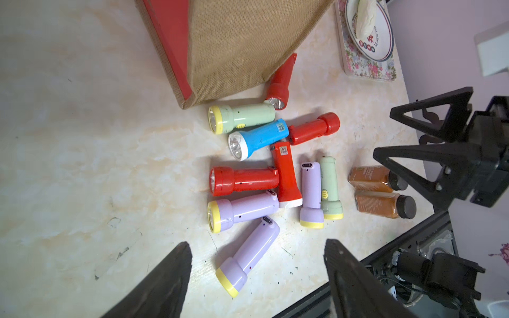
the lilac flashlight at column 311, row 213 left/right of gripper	right
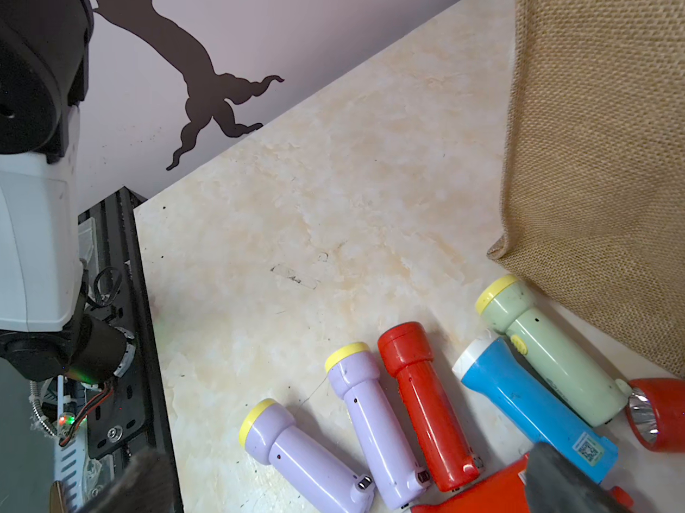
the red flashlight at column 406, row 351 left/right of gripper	right
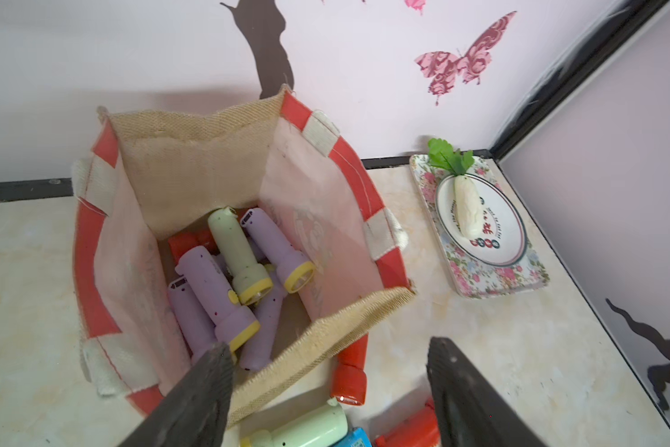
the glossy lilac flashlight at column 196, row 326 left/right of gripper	left
